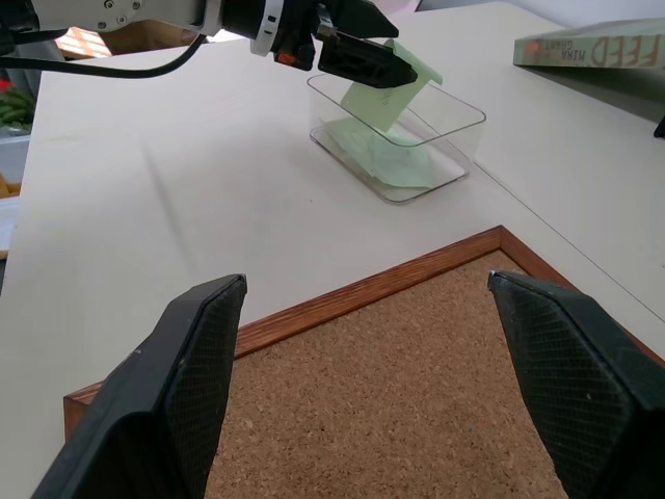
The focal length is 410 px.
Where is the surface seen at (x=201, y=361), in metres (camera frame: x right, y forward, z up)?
(-0.021, 0.070, -0.019)

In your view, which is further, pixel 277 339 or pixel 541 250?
pixel 541 250

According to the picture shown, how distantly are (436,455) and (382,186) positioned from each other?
224mm

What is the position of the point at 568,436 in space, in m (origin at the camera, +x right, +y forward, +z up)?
(0.043, 0.070, -0.032)

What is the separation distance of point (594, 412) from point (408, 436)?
0.14 m

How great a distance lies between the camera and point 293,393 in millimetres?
205

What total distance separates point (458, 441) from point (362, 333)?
0.240ft

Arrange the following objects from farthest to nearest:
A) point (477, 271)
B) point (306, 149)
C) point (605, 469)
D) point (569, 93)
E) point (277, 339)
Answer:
point (569, 93) → point (306, 149) → point (477, 271) → point (277, 339) → point (605, 469)

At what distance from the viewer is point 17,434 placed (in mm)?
199

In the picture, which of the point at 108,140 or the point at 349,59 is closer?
the point at 349,59

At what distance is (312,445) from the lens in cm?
18.7

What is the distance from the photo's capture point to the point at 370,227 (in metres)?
0.31

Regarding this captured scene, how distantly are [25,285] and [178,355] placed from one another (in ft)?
0.88

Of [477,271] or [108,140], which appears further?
[108,140]

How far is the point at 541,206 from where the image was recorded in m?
0.35

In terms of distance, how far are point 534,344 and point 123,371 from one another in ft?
0.25

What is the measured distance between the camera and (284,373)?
0.696 ft

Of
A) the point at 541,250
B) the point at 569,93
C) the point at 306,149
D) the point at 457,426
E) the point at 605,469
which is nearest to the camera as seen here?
the point at 605,469

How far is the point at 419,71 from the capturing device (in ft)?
0.99

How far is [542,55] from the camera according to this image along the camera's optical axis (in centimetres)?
53.5

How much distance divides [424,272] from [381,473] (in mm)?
126

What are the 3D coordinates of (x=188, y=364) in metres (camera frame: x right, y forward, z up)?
(-0.022, 0.064, -0.018)

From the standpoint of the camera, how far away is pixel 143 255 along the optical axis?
0.937 feet
